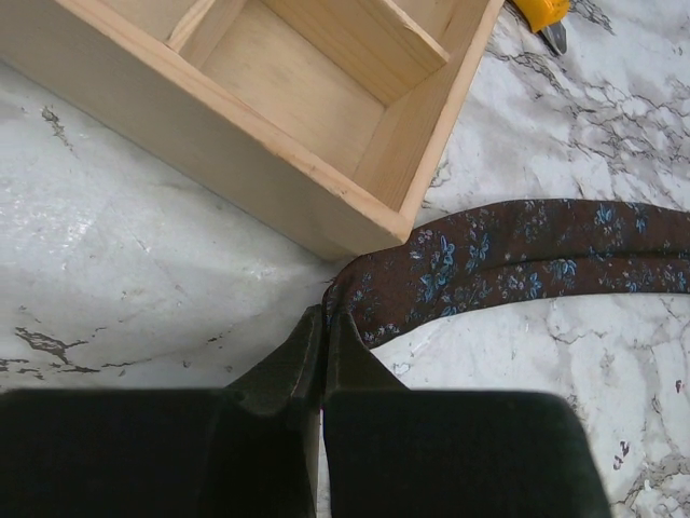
Tell me how far into the scene the spot at pixel column 229, row 26 sits, measured from the camera.
15.9 cm
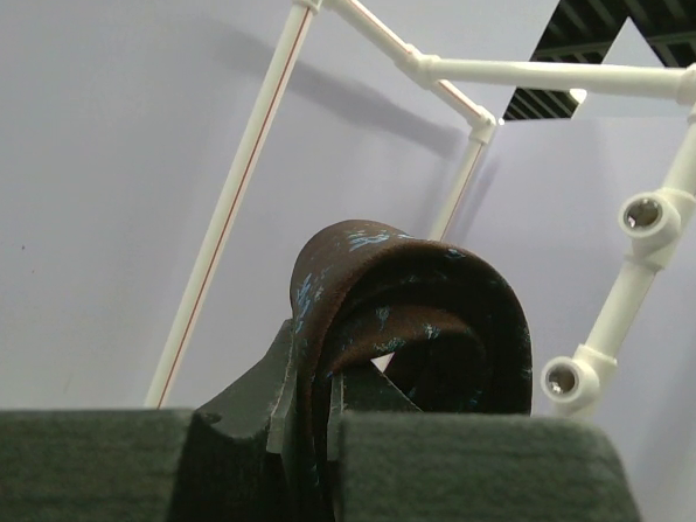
Tell me how far into the scene the spot at pixel column 33, row 336 sits, measured from the camera.
54.8 cm
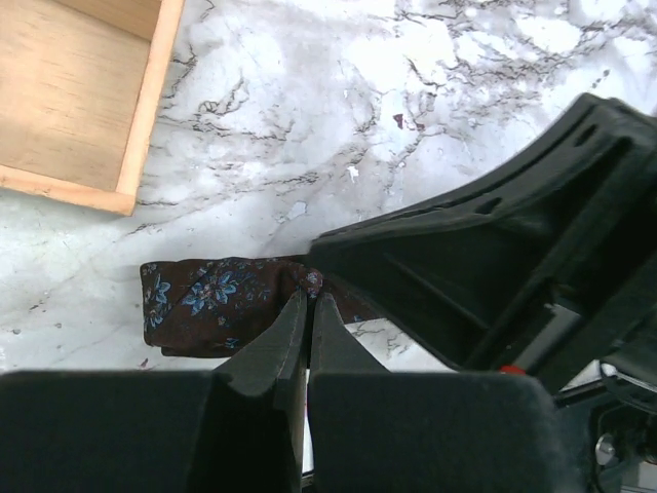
Tell me how far into the scene the spot at pixel column 587, row 139 sits, measured from the camera.
11.7 cm
